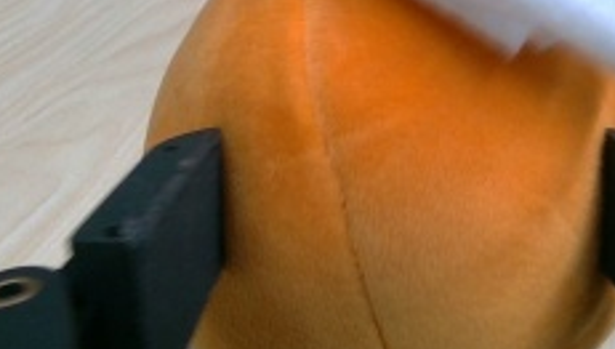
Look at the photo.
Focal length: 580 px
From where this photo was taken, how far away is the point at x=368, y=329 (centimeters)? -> Approximately 7.6 cm
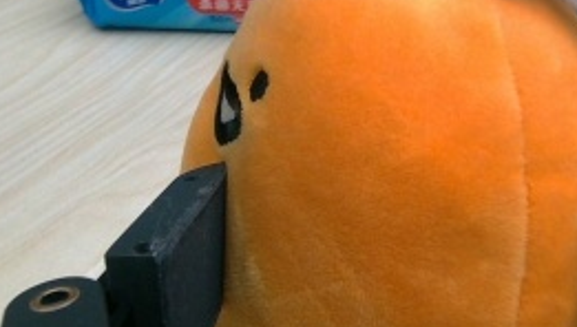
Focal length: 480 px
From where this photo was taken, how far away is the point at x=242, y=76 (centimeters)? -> Approximately 8.1 cm
